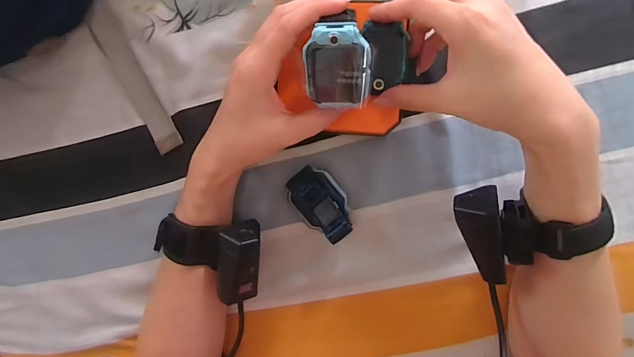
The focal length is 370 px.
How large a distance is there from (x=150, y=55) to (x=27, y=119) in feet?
0.463

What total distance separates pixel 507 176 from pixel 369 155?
0.116 metres

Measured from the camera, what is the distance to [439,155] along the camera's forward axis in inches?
12.15

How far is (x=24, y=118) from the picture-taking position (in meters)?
0.355

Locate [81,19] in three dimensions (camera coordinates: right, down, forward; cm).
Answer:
(-21.1, -14.3, 32.9)

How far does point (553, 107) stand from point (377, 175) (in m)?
0.143

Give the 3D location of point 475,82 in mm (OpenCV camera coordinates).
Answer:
(95, -57, 219)

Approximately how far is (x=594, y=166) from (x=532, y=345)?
15.5 centimetres

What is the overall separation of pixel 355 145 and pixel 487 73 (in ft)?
0.419

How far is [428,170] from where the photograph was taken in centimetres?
31.2

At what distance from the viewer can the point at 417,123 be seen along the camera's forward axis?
310 mm

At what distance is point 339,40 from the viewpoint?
0.223 meters

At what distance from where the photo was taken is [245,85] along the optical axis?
24.8cm

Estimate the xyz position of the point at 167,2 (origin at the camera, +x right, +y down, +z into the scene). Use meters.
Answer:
(-0.133, -0.157, 0.328)

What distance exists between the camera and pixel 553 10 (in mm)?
290

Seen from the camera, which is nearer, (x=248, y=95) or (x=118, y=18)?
(x=248, y=95)

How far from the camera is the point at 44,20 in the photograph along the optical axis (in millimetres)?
301

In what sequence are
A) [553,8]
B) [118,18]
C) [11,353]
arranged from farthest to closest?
[11,353], [118,18], [553,8]

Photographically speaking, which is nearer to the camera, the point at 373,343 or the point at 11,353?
the point at 373,343

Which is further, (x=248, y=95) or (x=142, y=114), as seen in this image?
(x=142, y=114)

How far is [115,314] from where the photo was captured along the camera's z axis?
0.373 m

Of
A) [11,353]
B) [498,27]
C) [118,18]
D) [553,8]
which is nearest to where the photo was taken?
[498,27]
